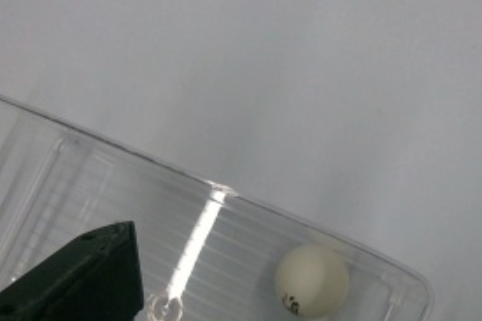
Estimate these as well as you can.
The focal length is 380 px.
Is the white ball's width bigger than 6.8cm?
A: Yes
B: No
B
